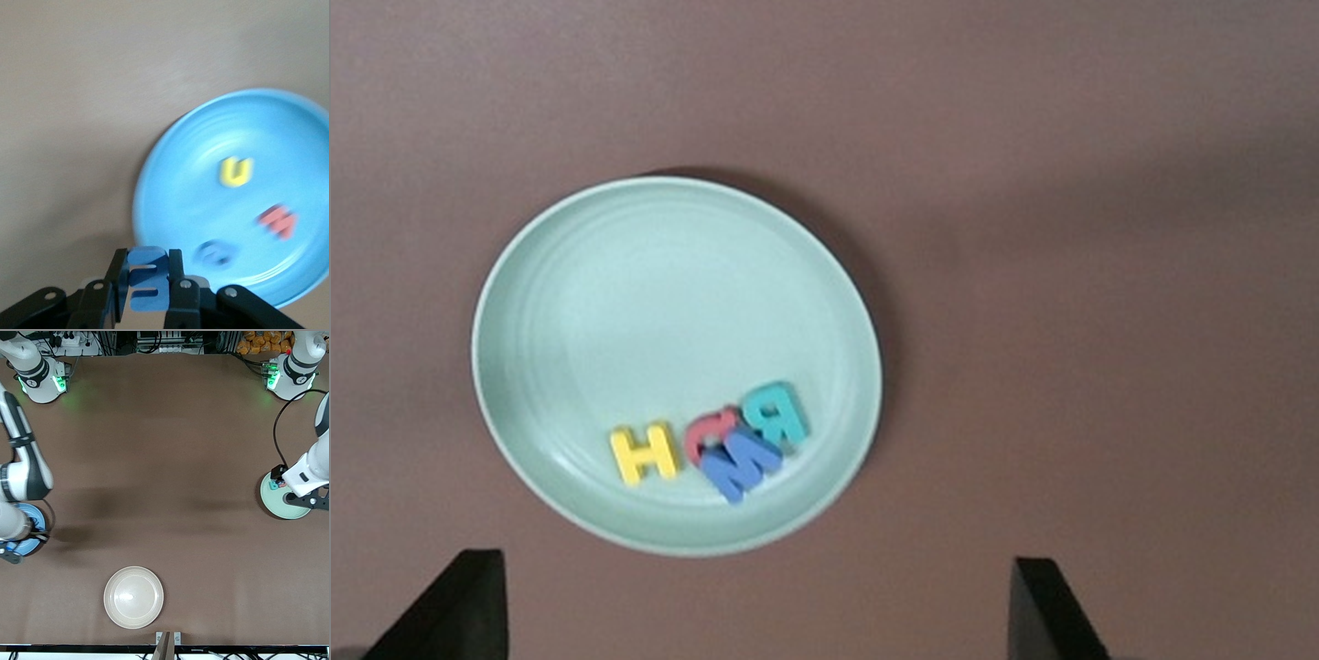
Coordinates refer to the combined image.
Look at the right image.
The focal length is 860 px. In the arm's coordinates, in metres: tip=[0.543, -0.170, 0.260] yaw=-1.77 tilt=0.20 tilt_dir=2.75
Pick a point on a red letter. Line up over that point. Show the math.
Red letter: pixel (717, 429)
Going straight down, the gripper lands at: (813, 259)
Offset right in the image ≈ -0.050 m
Offset up in the image ≈ -0.091 m
Image right, in the arm's axes = (cos(yaw), sin(yaw)) = (cos(-1.77), sin(-1.77)) = (-0.198, -0.980)
Image up, in the arm's axes = (-sin(yaw), cos(yaw)) = (0.980, -0.198)
Move = offset right × image right + offset up × image up = -0.050 × (-0.198, -0.980) + (-0.091) × (0.980, -0.198) = (-0.079, 0.067) m
Goal = tip + move = (0.543, -0.170) + (-0.079, 0.067) = (0.464, -0.103) m
Distance to move = √((-0.079)² + 0.067²) = 0.104 m
Already lined up (within 0.02 m)? 0.104 ≥ 0.02, so no
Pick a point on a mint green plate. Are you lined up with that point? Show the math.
Mint green plate: pixel (632, 310)
Going straight down, the gripper lands at: (813, 259)
Offset right in the image ≈ -0.091 m
Offset up in the image ≈ -0.030 m
Image right, in the arm's axes = (cos(yaw), sin(yaw)) = (cos(-1.77), sin(-1.77)) = (-0.198, -0.980)
Image up, in the arm's axes = (-sin(yaw), cos(yaw)) = (0.980, -0.198)
Move = offset right × image right + offset up × image up = -0.091 × (-0.198, -0.980) + (-0.030) × (0.980, -0.198) = (-0.011, 0.095) m
Goal = tip + move = (0.543, -0.170) + (-0.011, 0.095) = (0.532, -0.075) m
Distance to move = √((-0.011)² + 0.095²) = 0.096 m
Lined up (within 0.02 m)? 0.096 ≥ 0.02, so no
